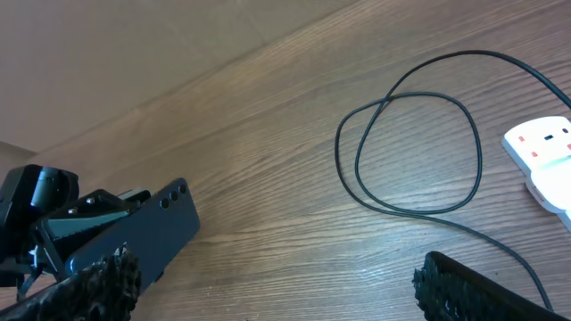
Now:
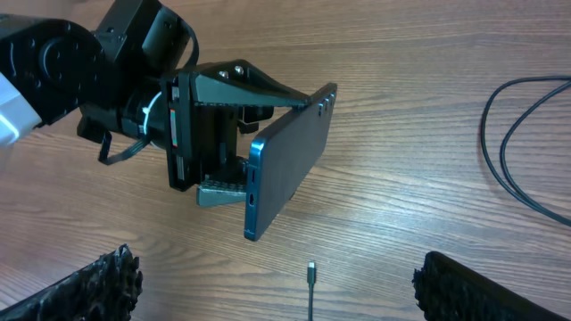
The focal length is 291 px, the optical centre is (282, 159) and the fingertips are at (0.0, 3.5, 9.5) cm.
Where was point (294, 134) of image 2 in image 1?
[124, 234]
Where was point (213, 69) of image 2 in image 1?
[65, 209]
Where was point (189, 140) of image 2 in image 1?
[63, 263]
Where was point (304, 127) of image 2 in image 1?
[143, 224]
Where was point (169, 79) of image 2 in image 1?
[33, 227]
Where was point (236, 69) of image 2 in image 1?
[88, 201]
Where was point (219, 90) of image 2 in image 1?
[66, 225]
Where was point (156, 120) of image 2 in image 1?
[40, 257]
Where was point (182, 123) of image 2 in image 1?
[53, 254]
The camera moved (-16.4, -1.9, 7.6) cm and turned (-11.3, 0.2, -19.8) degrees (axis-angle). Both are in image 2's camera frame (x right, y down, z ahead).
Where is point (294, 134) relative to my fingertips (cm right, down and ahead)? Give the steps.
Same point in image 1: (124, 234)
Lens distortion: small
Without the rotation = (124, 234) rotated by (11.3, -0.2, 19.8) degrees = (118, 119)
Parallax in x = 118 − 294 = -176 px
Pixels from centre = 118 − 282 = -164 px
Depth = (focal length × move right − pixels from centre × move ahead) / parallax = (291 × (-16.4) − (-164) × 7.6) / (-176) = (-4772.4 − (-1246.4)) / (-176) = -3526 / (-176) = 20.0 cm
Right of the camera = (x − centre x) × depth / focal length = (294 − 282) × 20.0 / 291 = 0.8 cm
Down from the camera = (y − centre y) × depth / focal length = (134 − 159) × 20.0 / 291 = -1.7 cm
From the fingertips = (right, down, depth) − fingertips = (0.8, -1.7, 20.0) − (0.0, 3.5, 9.5) = (0.8, -5.2, 10.5) cm
Between the fingers? no
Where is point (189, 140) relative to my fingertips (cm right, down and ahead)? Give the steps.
Same point in image 1: (63, 263)
Lens distortion: small
Without the rotation = (63, 263) rotated by (11.3, -0.2, 19.8) degrees = (55, 126)
Parallax in x = 55 − 189 = -134 px
Pixels from centre = 55 − 282 = -227 px
Depth = (focal length × move right − pixels from centre × move ahead) / parallax = (291 × (-16.4) − (-227) × 7.6) / (-134) = (-4772.4 − (-1725.2)) / (-134) = -3047.2 / (-134) = 22.7 cm
Right of the camera = (x − centre x) × depth / focal length = (189 − 282) × 22.7 / 291 = -7.3 cm
Down from the camera = (y − centre y) × depth / focal length = (140 − 159) × 22.7 / 291 = -1.5 cm
From the fingertips = (right, down, depth) − fingertips = (-7.3, -1.5, 22.7) − (0.0, 3.5, 9.5) = (-7.3, -5.0, 13.2) cm
Between the fingers? no
